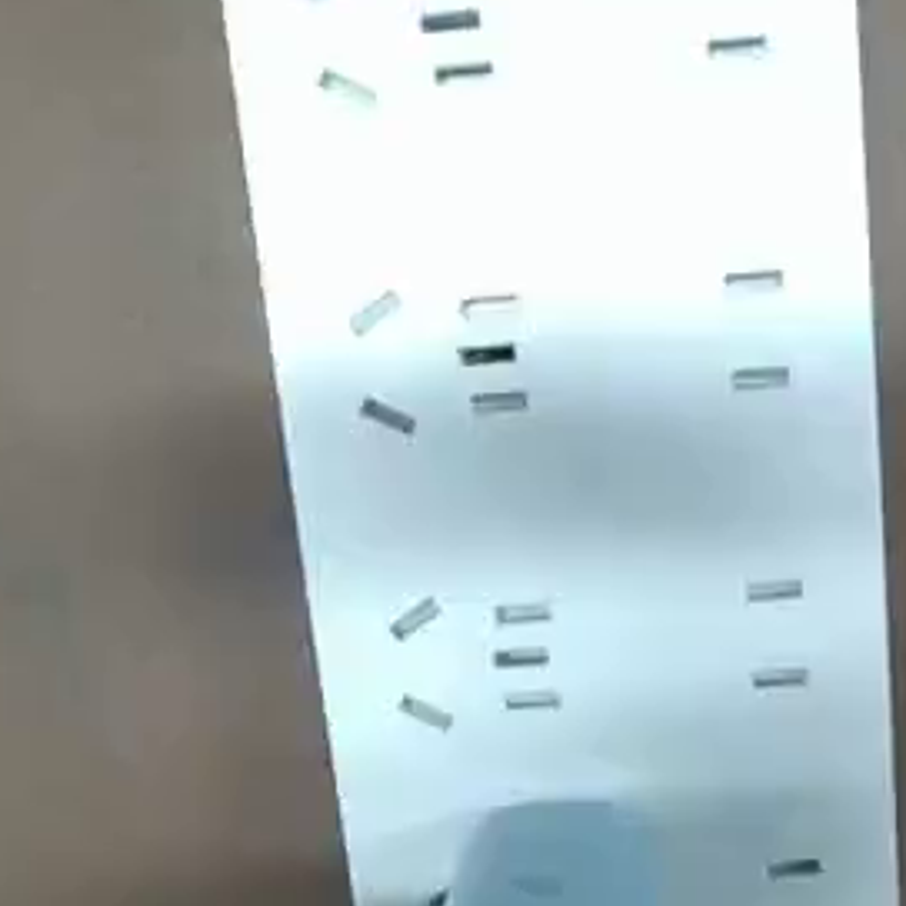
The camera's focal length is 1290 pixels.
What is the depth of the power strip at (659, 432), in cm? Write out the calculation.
True size ≈ 8.0 cm
Opposite edges: (289, 456), (878, 419)
Apparent size = sqrt((878 - 289)^2 + (456 - 419)^2) = 590 px
Distance from the camera = focal length * true size / apparent size = 1290 * 8.0 / 590 = 17.5 cm
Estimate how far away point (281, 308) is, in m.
0.17
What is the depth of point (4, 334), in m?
0.19
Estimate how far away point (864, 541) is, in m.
0.18
